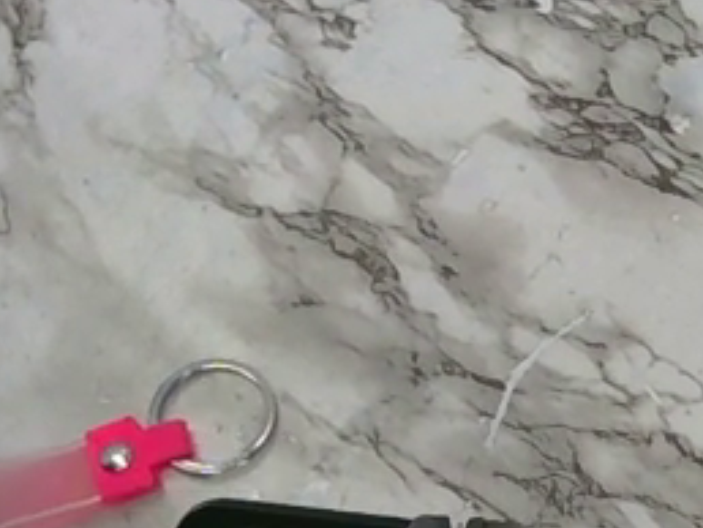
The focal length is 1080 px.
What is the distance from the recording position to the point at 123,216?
295 mm

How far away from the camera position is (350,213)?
0.285 metres

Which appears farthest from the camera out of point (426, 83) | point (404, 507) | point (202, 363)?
point (426, 83)

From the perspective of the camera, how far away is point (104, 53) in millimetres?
322

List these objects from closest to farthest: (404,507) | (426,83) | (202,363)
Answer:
(404,507)
(202,363)
(426,83)

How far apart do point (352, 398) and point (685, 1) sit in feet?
0.485

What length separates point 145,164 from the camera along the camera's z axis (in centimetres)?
30.2

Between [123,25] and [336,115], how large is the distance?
70 millimetres

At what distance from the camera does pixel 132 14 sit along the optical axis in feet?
1.075

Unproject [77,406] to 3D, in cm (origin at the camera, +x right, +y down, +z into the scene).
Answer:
(-6.6, 3.5, 27.0)

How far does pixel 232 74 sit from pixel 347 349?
91 mm

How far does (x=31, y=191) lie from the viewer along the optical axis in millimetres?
303

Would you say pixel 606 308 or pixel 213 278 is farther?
pixel 213 278

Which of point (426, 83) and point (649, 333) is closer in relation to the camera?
point (649, 333)

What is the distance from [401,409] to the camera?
0.256m

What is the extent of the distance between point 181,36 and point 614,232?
13.6 cm

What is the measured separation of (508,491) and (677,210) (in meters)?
0.086

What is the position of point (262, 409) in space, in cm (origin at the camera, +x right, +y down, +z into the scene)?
(-2.1, 3.5, 26.1)

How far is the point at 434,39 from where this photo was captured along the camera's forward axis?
12.14 inches

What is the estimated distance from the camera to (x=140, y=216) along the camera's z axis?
29.4 centimetres

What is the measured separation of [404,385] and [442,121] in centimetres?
7.7

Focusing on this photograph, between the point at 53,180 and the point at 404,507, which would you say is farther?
the point at 53,180

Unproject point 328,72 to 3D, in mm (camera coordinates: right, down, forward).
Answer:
(-5, -52, 308)
